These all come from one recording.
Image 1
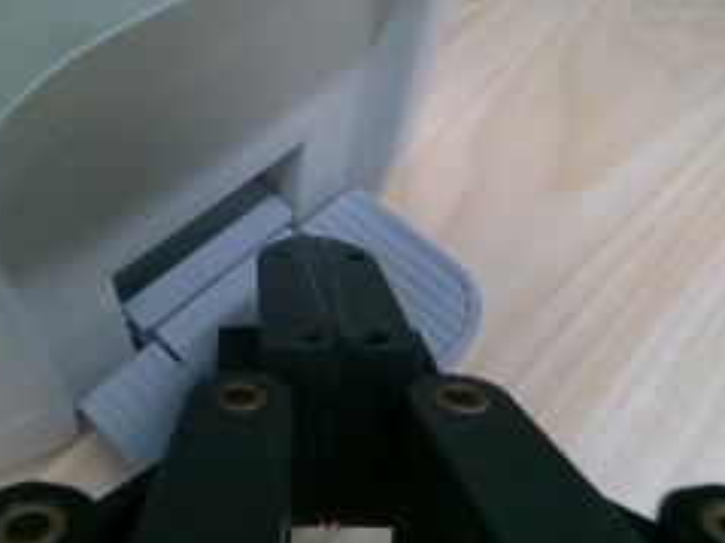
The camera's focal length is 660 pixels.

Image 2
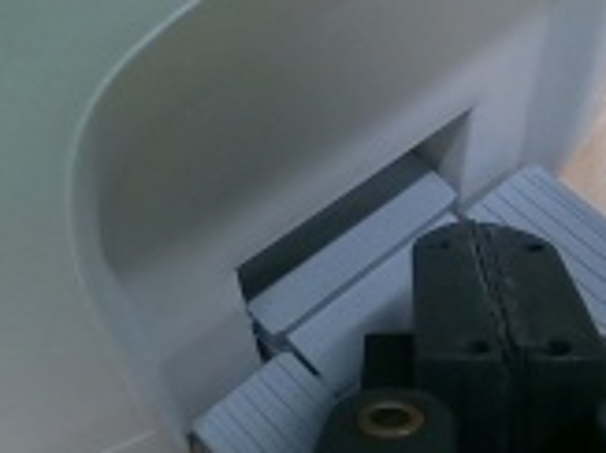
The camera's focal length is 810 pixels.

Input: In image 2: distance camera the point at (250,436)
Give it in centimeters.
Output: 10.8 cm
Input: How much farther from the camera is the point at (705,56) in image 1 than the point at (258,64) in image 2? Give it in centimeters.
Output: 11.9 cm
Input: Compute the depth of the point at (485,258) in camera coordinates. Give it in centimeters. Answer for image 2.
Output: 10.2 cm
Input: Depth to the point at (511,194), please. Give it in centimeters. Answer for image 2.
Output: 12.7 cm
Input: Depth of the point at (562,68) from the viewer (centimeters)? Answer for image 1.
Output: 18.5 cm
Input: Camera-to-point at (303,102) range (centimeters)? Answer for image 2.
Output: 8.5 cm
